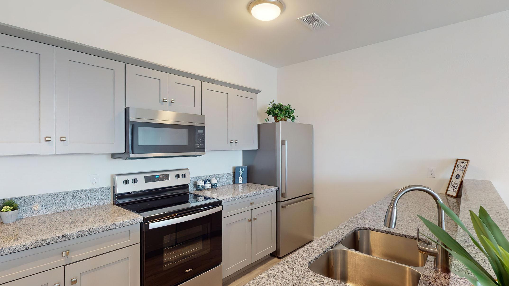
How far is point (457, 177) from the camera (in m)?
2.451
